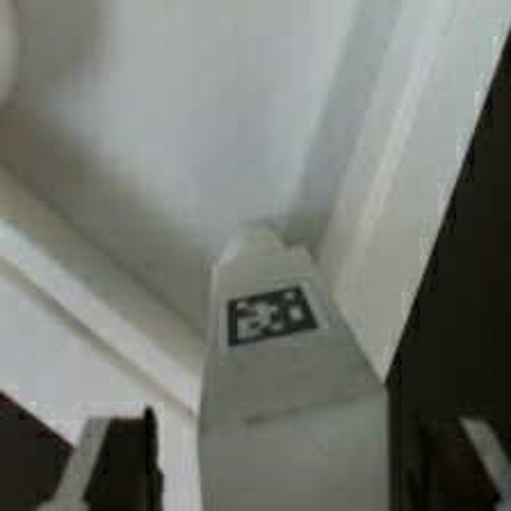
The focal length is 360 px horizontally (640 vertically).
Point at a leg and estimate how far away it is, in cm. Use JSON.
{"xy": [279, 320], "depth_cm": 8.7}
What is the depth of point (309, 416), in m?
0.06
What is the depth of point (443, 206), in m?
0.13
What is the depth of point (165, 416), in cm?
12.7
